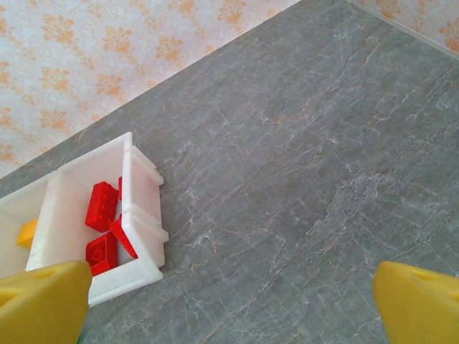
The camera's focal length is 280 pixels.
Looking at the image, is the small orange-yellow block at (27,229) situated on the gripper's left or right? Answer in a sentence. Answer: In this image, the small orange-yellow block at (27,229) sits on the gripper's left.
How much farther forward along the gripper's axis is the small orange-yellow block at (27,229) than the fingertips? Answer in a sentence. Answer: The axial distance from the jaws to the small orange-yellow block at (27,229) is 256 millimeters.
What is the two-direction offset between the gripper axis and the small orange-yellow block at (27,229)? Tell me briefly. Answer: It's 298 millimeters to the left and 183 millimeters down.
